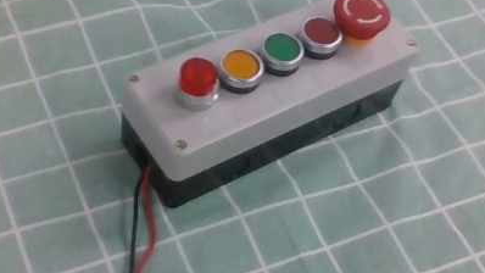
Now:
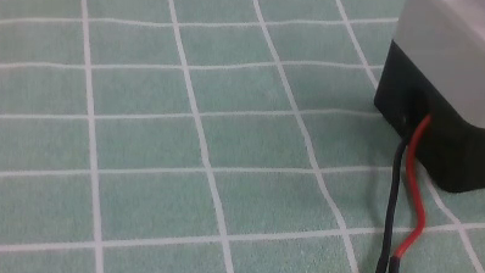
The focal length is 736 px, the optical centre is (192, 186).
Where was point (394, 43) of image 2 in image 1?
[122, 113]
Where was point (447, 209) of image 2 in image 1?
[170, 223]
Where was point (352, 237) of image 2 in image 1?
[112, 261]
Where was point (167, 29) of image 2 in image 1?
out of view
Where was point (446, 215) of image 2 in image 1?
[169, 228]
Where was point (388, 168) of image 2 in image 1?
[132, 199]
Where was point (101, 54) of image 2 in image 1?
out of view
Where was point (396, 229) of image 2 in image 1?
[138, 249]
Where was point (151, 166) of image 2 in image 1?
out of view
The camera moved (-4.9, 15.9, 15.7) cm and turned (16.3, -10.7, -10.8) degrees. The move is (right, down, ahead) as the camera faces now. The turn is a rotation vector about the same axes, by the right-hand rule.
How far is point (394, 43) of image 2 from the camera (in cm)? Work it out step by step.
Same point in image 1: (122, 113)
Lens distortion: small
With the camera's turn undone = (122, 113) rotated by (-16.3, 10.7, 10.8) degrees = (255, 325)
Disparity in y = 325 - 43 = 282 px
Pixels from centre = 325 - 186 = 139 px
Depth = (focal length * move down - pixels from centre * move ahead) / disparity = (736 * 15.9 - 139 * 15.7) / 282 = (11702.4 - 2182.3) / 282 = 9520.1 / 282 = 33.8 cm
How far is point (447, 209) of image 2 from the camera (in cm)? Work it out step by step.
Same point in image 1: (170, 223)
Lens distortion: small
With the camera's turn undone = (170, 223) rotated by (-16.3, 10.7, 10.8) degrees = (283, 451)
Disparity in y = 451 - 209 = 242 px
Pixels from centre = 451 - 186 = 265 px
Depth = (focal length * move down - pixels from centre * move ahead) / disparity = (736 * 15.9 - 265 * 15.7) / 242 = (11702.4 - 4160.5) / 242 = 7541.9 / 242 = 31.2 cm
